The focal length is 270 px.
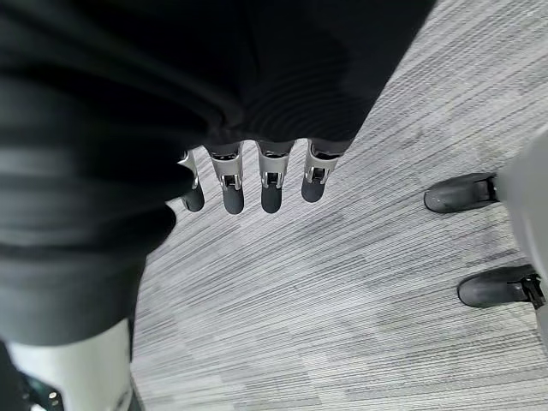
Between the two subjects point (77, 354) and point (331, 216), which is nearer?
point (77, 354)

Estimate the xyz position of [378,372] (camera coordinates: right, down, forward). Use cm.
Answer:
(25.3, 33.2, 58.9)

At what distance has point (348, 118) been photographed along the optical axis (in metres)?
0.081

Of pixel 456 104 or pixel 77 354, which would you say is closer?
pixel 77 354

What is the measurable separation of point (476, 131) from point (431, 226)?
0.179 meters

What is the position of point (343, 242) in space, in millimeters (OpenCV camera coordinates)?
(180, 52, 589)

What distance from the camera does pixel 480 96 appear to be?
0.464 m

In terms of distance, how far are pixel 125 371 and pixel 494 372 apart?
0.665m

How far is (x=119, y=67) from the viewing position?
4.6cm

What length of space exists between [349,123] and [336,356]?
0.662 meters

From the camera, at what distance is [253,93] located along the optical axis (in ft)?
0.209

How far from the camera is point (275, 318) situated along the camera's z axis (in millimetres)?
692

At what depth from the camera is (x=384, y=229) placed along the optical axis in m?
0.550

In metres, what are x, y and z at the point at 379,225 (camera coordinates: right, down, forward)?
(0.242, 0.014, 0.553)

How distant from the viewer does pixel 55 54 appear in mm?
41

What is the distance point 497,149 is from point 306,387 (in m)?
0.647

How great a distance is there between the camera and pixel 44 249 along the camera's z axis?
0.172 ft

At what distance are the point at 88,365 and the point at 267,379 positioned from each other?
781 millimetres

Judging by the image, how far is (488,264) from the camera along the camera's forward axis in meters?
0.477

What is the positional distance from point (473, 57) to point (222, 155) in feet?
1.827

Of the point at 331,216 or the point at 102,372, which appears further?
the point at 331,216

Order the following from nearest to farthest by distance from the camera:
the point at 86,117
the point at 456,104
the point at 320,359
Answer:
the point at 86,117 < the point at 456,104 < the point at 320,359

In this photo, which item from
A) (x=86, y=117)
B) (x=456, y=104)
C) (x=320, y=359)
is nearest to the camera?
(x=86, y=117)
